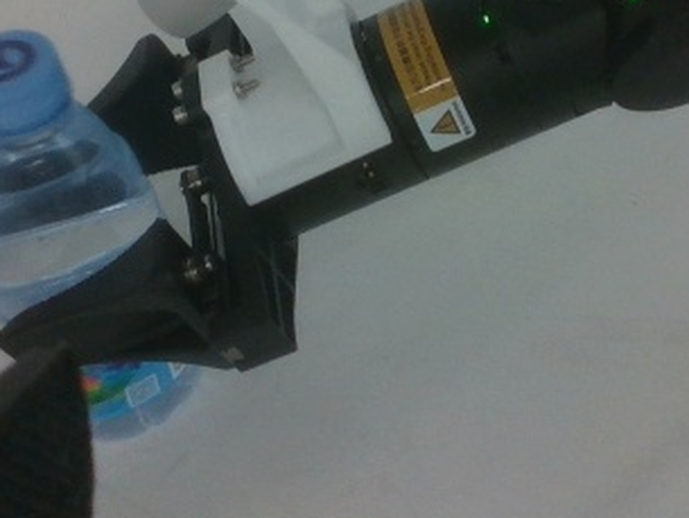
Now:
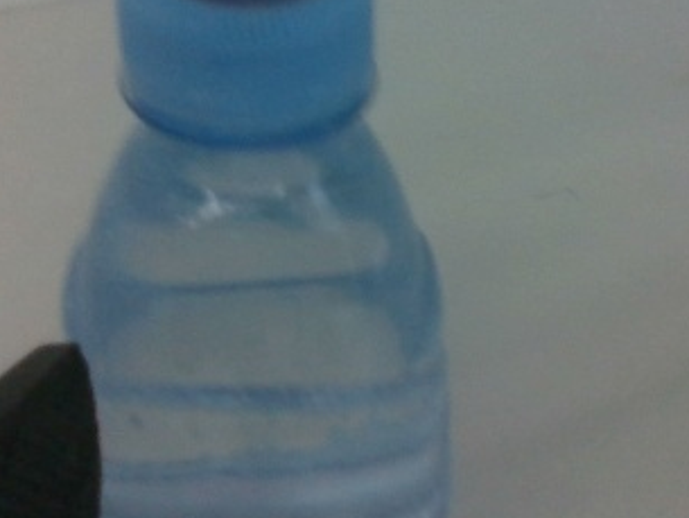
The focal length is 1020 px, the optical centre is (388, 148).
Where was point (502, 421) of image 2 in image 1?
hidden
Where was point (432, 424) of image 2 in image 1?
hidden
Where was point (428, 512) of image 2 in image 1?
hidden
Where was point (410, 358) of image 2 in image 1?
hidden
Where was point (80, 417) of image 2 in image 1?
on the gripper
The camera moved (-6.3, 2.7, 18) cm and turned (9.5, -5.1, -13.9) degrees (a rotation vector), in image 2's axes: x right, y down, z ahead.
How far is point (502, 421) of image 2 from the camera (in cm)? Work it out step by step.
Same point in image 1: hidden, so can't triangulate
Depth by eye ≈ 27.8 cm
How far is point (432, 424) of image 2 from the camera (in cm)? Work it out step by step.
Same point in image 1: hidden, so can't triangulate
Depth by eye ≈ 27.6 cm
